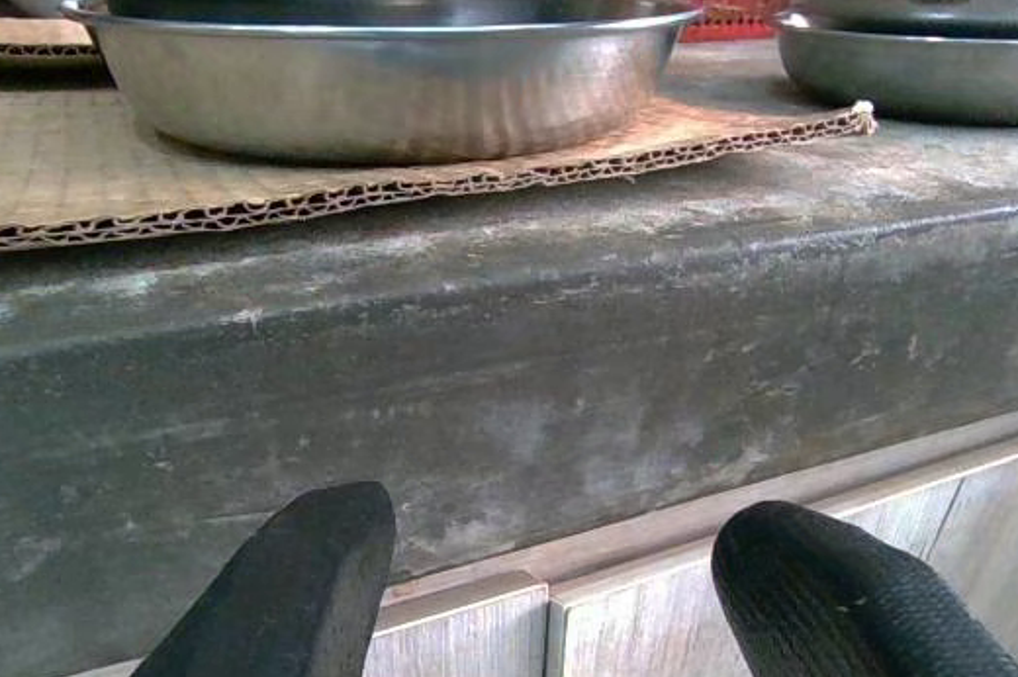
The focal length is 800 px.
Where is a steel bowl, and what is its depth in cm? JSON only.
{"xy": [474, 79], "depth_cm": 18.3}
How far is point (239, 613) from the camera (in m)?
0.069
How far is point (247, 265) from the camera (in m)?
0.157
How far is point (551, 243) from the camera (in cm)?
17.4
